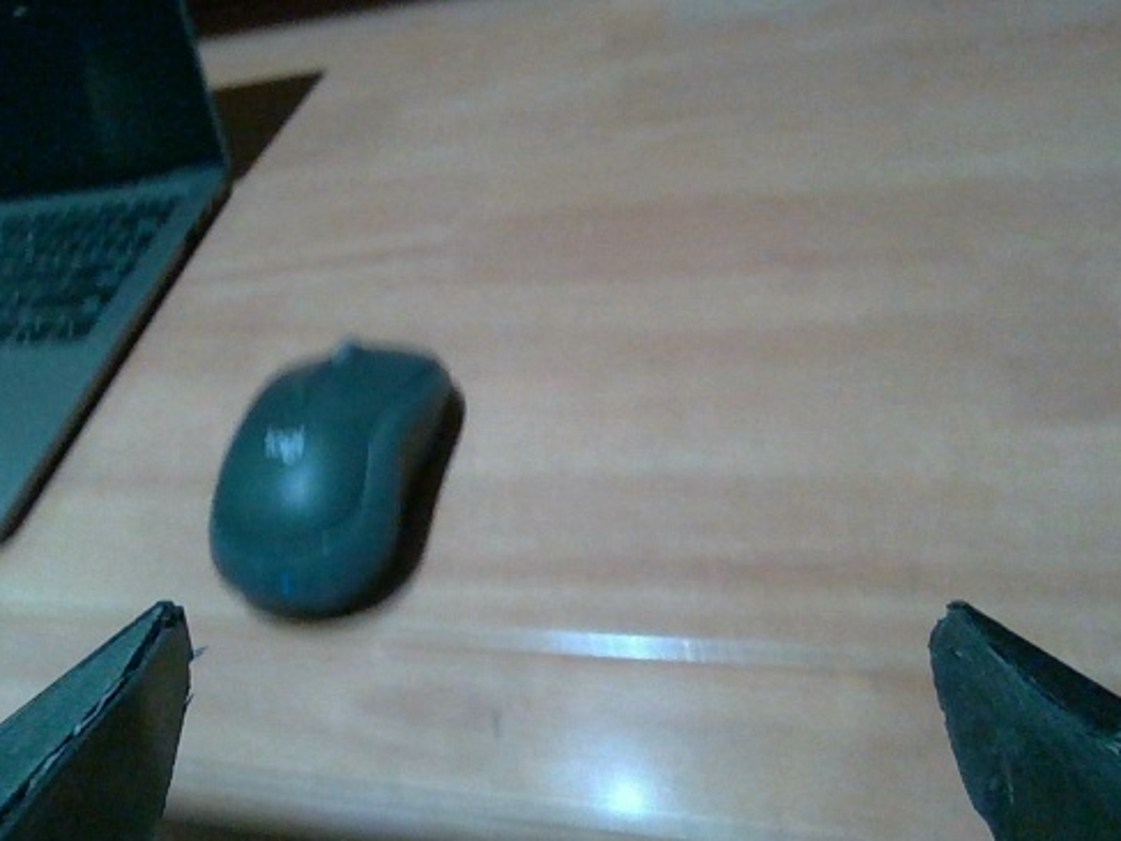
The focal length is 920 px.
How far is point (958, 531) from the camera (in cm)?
22.2
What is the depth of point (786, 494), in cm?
24.1
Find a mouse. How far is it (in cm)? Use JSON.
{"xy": [328, 478], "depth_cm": 23.7}
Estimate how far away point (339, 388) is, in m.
0.255
